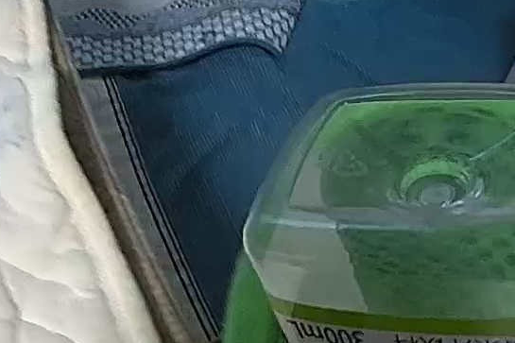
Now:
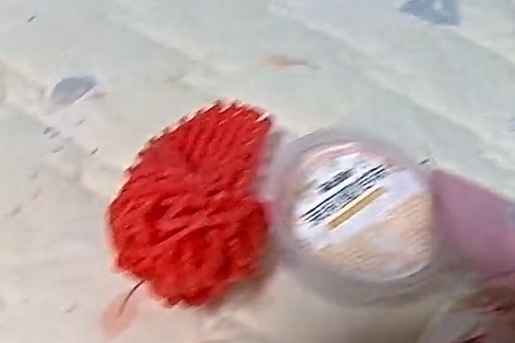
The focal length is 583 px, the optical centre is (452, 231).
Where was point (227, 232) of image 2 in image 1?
out of view
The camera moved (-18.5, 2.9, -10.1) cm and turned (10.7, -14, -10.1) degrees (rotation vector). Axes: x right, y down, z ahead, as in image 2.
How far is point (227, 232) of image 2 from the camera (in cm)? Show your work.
Match in image 1: out of view, so can't triangulate
Depth by eye ~ 17.1 cm
